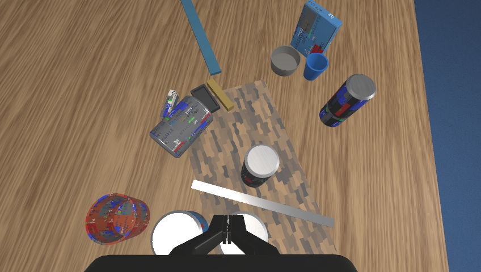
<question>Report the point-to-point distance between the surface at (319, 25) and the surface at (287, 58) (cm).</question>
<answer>~10.3 cm.</answer>
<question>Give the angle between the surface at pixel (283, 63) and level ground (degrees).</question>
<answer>~0°.</answer>
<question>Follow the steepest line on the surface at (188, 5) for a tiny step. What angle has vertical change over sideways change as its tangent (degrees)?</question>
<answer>~0°.</answer>
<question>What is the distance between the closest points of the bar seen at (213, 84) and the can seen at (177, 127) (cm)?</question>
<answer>~4.3 cm.</answer>
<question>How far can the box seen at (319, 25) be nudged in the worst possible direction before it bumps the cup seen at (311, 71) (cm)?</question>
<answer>~0.7 cm.</answer>
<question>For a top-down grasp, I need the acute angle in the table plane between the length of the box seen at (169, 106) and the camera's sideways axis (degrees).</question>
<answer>~77°.</answer>
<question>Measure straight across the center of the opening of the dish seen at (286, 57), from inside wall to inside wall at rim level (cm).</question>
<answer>~6.8 cm.</answer>
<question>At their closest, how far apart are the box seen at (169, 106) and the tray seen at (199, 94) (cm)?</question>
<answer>~2.9 cm.</answer>
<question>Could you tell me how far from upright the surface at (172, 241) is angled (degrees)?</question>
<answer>~90°.</answer>
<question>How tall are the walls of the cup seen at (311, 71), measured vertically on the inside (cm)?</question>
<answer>~4.5 cm.</answer>
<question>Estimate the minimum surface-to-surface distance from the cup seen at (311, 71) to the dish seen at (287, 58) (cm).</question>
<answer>~1.2 cm.</answer>
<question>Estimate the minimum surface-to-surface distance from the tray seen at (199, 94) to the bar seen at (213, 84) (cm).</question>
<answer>~0.6 cm.</answer>
